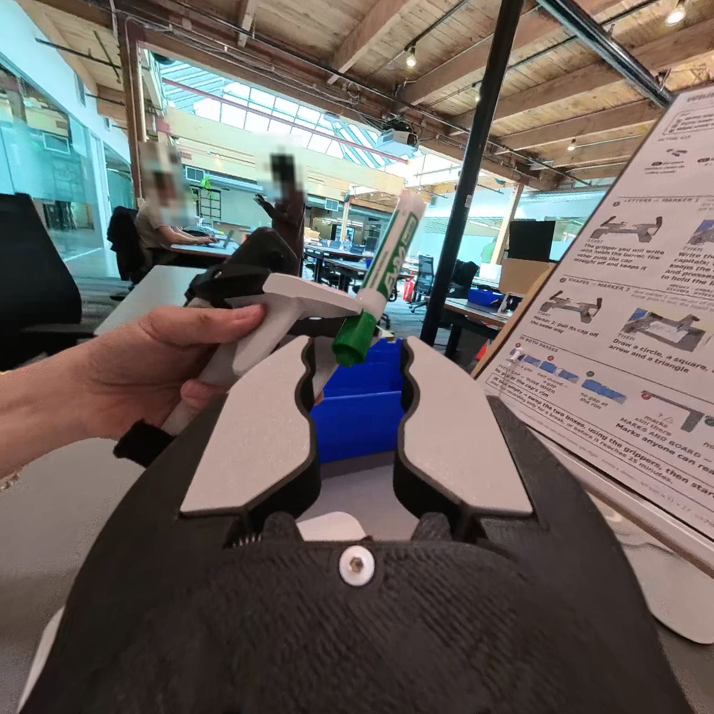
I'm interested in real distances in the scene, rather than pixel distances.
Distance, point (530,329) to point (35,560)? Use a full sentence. A string stretched from point (530,329) to point (35,560) would measure 52.2 centimetres.
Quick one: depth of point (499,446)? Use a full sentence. From the lens, point (499,446) is about 7.6 centimetres away.
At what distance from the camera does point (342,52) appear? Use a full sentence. Point (342,52) lies at roughly 381.2 centimetres from the camera.
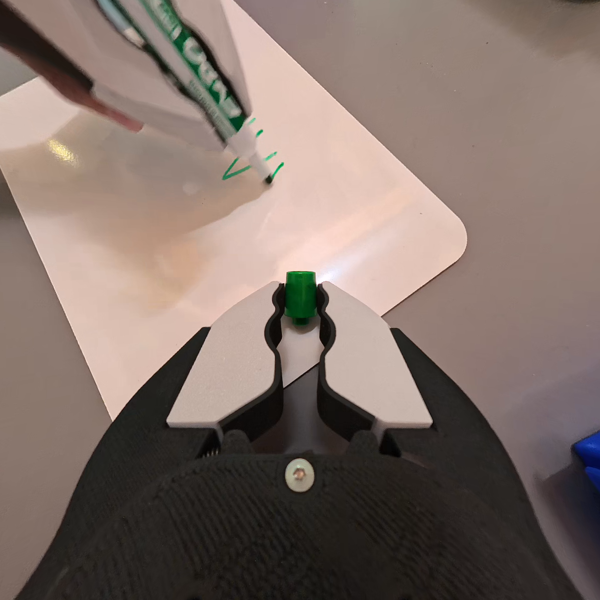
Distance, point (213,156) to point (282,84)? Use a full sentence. A string stretched from point (213,156) to point (282,84) would measure 8.0 centimetres.
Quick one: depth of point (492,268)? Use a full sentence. From the lens, point (492,268) is about 14.7 centimetres away.
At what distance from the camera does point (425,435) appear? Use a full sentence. Point (425,435) lies at roughly 6.1 centimetres from the camera.
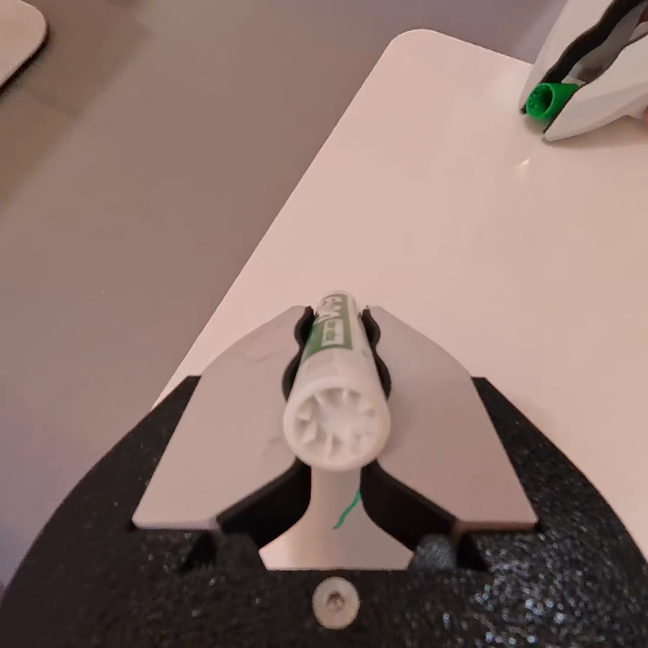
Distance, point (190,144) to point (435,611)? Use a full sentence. A string stretched from point (190,144) to point (435,611) would measure 25.4 centimetres.
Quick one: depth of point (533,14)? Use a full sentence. From the lens, point (533,14) is about 24.6 centimetres away.
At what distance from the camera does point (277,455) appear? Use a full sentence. Point (277,455) lies at roughly 7.3 centimetres from the camera.
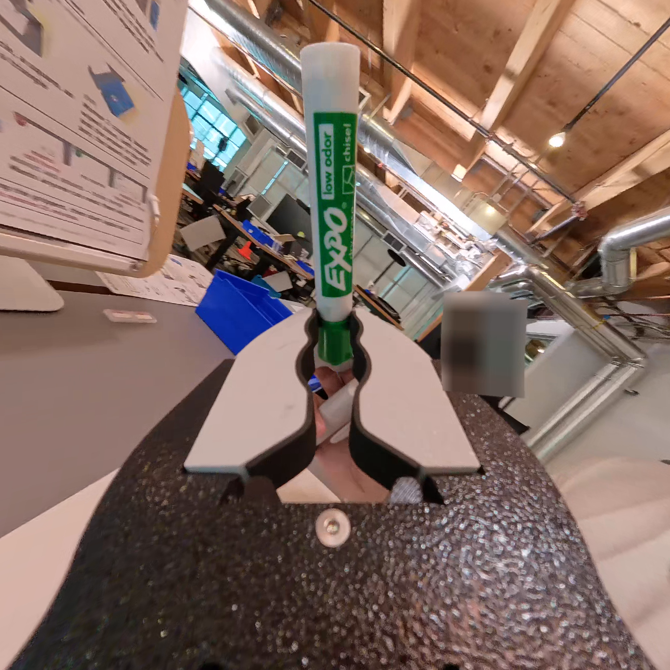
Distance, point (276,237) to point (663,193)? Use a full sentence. A string stretched from point (276,237) to point (663,193) would measure 390.5 centimetres.
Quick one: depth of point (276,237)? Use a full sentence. From the lens, point (276,237) is about 373.2 centimetres away.
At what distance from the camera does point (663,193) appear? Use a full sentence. Point (663,193) lies at roughly 251.8 centimetres from the camera.
